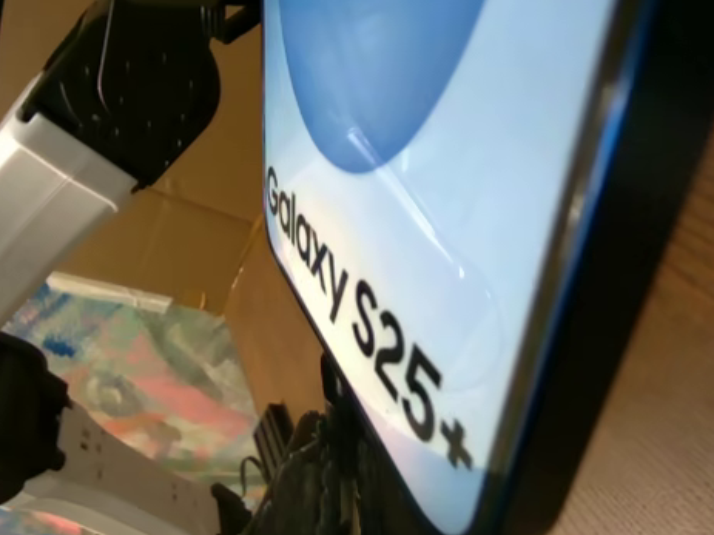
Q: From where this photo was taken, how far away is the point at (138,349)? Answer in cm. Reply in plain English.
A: The point at (138,349) sits 102.0 centimeters from the camera.
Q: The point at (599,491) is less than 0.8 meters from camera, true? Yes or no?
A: Yes.
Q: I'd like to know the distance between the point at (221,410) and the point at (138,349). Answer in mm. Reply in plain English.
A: Between the point at (221,410) and the point at (138,349), the distance is 267 millimeters.
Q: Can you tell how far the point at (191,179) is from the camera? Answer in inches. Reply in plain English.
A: The point at (191,179) has a depth from the camera of 34.7 inches.
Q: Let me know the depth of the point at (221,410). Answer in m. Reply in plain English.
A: The range from the camera to the point at (221,410) is 1.175 meters.
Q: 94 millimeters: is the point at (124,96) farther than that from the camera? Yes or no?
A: Yes.
